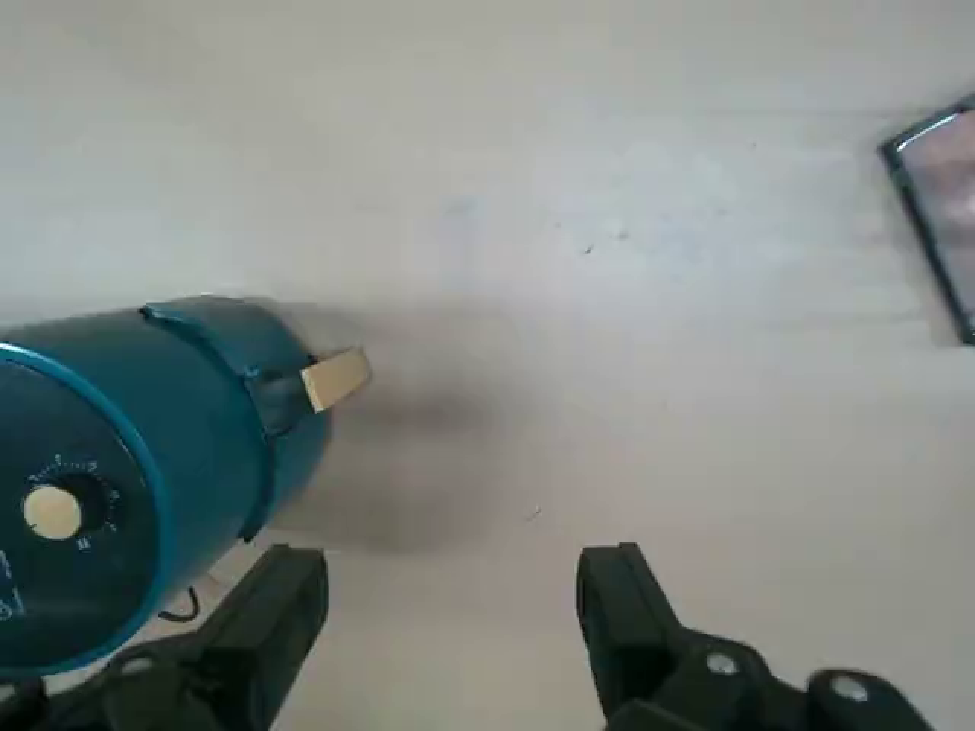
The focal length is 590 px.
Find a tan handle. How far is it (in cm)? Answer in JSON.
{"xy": [332, 379], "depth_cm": 51.2}
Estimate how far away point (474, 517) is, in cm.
60.4
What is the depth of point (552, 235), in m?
0.553
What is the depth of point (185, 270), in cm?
57.1
